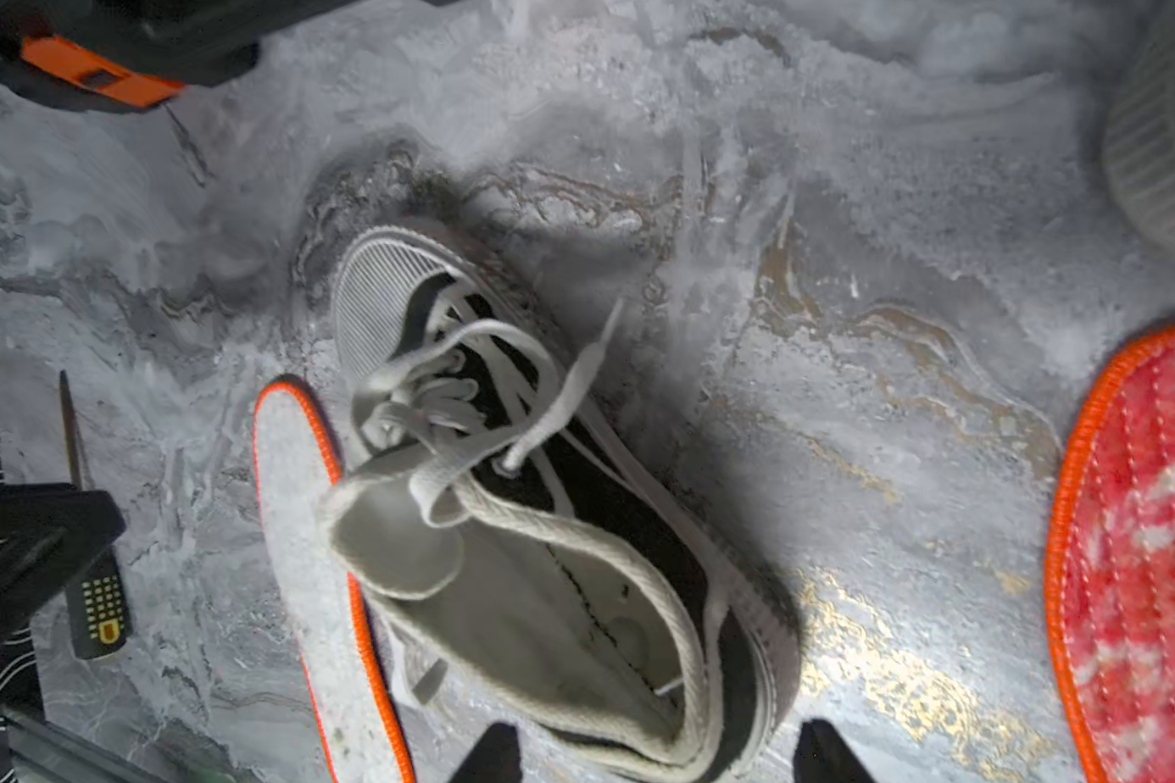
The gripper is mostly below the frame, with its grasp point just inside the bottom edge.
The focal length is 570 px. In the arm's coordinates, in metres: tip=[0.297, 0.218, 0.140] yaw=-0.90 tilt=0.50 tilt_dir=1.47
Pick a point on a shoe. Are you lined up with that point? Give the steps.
Shoe: pixel (661, 688)
Where the gripper would land: (791, 536)
Error right in the picture: about -0.040 m
Error up in the picture: about -0.049 m
Picture right, in the arm's axes = (cos(yaw), sin(yaw)) = (cos(-0.90), sin(-0.90)) = (0.622, -0.783)
Picture up, in the arm's axes = (-sin(yaw), cos(yaw)) = (0.783, 0.622)
Move = error right * picture right + error up * picture up = -0.040 * (0.622, -0.783) + (-0.049) * (0.783, 0.622) = (-0.063, 0.001) m
Target = tip + move = (0.297, 0.218) + (-0.063, 0.001) = (0.234, 0.219) m
Distance to move = sqrt((-0.063)^2 + 0.001^2) = 0.063 m
Lined up (within 0.02 m)? 0.063 >= 0.02, so no
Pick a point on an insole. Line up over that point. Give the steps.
Insole: pixel (293, 452)
Where the gripper would land: (791, 536)
Error right in the picture: about -0.270 m
Error up in the picture: about 0.012 m
Picture right, in the arm's axes = (cos(yaw), sin(yaw)) = (cos(-0.90), sin(-0.90)) = (0.622, -0.783)
Picture up, in the arm's axes = (-sin(yaw), cos(yaw)) = (0.783, 0.622)
Move = error right * picture right + error up * picture up = -0.270 * (0.622, -0.783) + 0.012 * (0.783, 0.622) = (-0.159, 0.219) m
Target = tip + move = (0.297, 0.218) + (-0.159, 0.219) = (0.138, 0.437) m
Distance to move = sqrt((-0.159)^2 + 0.219^2) = 0.271 m
Already lined up (within 0.02 m)? 0.271 >= 0.02, so no
